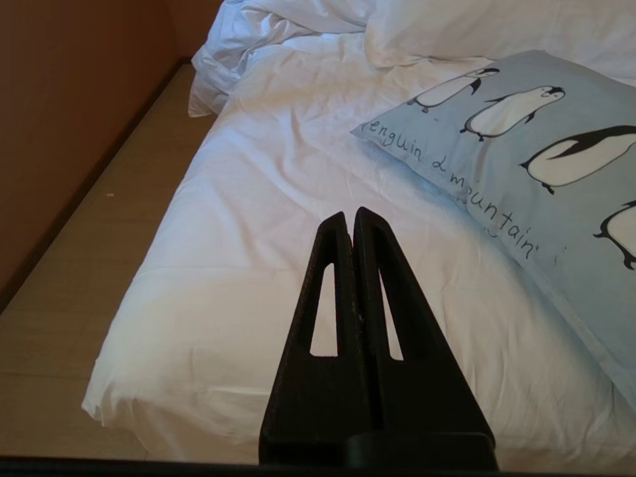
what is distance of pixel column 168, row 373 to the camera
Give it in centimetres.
47.3
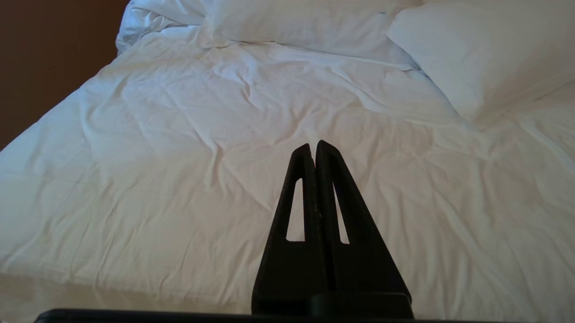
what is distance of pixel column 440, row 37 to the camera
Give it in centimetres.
73.9
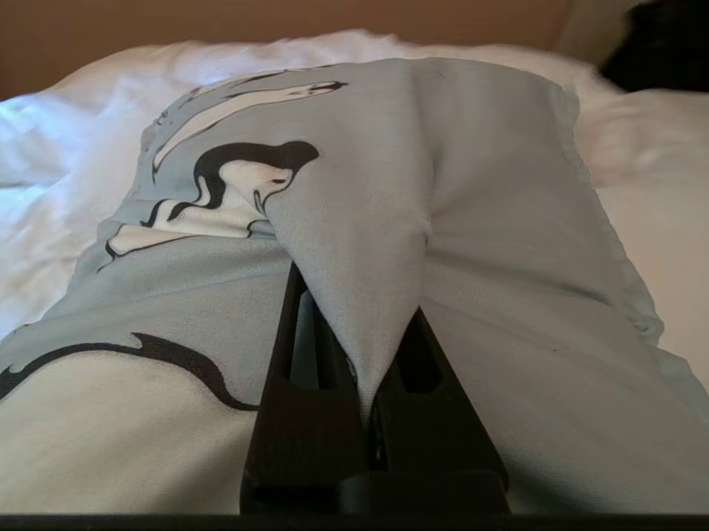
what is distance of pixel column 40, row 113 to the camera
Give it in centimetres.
97.4
